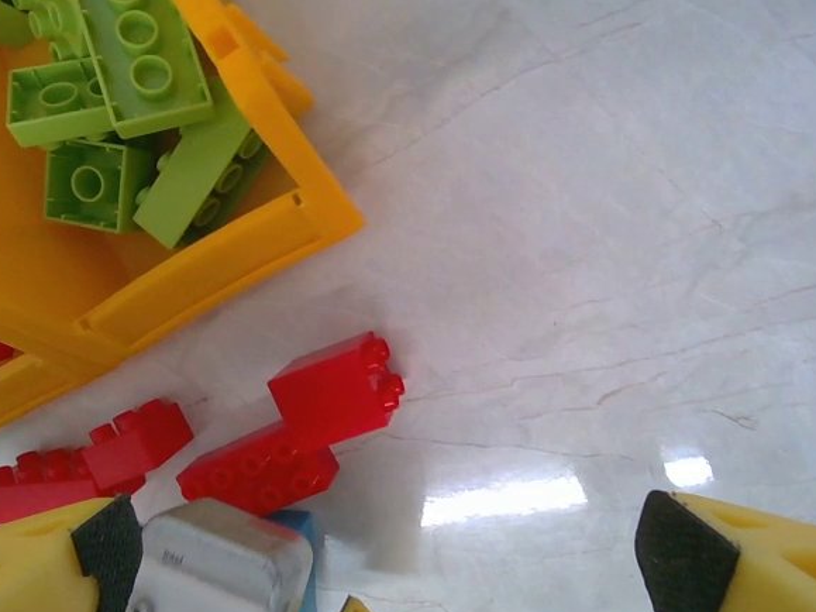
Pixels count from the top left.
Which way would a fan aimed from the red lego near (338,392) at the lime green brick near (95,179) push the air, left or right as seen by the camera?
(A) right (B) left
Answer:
(B)
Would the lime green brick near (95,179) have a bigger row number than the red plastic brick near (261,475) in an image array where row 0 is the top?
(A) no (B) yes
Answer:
(A)
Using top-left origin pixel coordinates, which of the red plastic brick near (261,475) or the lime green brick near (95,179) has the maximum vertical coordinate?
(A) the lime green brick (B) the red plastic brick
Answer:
(B)
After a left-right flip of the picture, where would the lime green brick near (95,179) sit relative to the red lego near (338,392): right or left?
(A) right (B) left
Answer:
(A)
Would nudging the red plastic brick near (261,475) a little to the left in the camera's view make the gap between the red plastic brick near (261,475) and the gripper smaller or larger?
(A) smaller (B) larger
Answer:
(B)
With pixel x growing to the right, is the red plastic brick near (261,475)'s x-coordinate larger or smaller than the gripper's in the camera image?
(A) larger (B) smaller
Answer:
(B)
